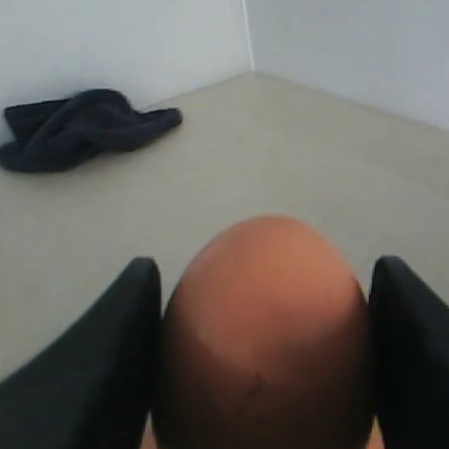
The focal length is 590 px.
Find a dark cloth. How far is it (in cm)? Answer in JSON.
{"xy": [82, 128], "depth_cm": 63.6}
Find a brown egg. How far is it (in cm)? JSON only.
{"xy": [262, 340], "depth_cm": 9.2}
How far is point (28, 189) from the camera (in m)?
0.612
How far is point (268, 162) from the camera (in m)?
0.607
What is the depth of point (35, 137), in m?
0.638
